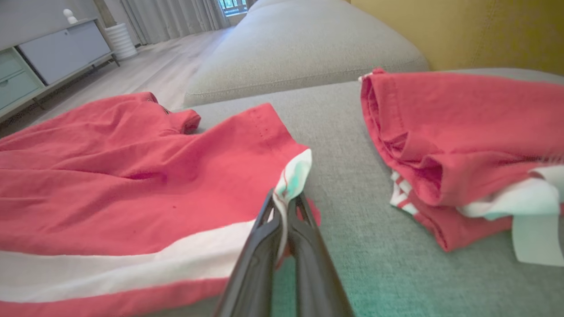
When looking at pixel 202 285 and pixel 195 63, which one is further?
pixel 195 63

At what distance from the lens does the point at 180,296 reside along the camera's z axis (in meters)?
0.098

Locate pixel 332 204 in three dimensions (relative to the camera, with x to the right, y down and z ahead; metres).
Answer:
(0.033, 0.030, 0.144)

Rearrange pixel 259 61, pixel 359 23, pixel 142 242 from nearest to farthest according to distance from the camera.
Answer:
pixel 142 242
pixel 259 61
pixel 359 23

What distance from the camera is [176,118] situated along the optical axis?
0.231m

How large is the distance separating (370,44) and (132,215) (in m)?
0.533

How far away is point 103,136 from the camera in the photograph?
229 millimetres

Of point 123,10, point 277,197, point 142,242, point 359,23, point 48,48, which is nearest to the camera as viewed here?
point 277,197

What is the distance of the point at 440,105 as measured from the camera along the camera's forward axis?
0.160 meters

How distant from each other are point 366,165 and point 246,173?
90 mm

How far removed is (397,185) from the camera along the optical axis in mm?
141

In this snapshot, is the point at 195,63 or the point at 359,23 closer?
the point at 359,23

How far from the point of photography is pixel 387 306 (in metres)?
0.097

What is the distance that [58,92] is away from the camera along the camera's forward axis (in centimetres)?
216.9

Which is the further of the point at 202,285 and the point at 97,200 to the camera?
the point at 97,200

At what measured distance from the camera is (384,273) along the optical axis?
10.8 centimetres

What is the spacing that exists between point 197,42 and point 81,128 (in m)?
3.060

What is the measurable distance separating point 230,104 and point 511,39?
18.63 inches

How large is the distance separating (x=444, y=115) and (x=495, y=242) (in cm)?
8.9

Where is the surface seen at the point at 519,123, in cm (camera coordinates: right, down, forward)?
(15.5, -2.3, 14.0)

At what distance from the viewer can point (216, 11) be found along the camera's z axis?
10.366 feet

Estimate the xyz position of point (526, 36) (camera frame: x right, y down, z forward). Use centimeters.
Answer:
(40.3, -20.3, 35.3)

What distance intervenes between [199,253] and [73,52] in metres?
2.854
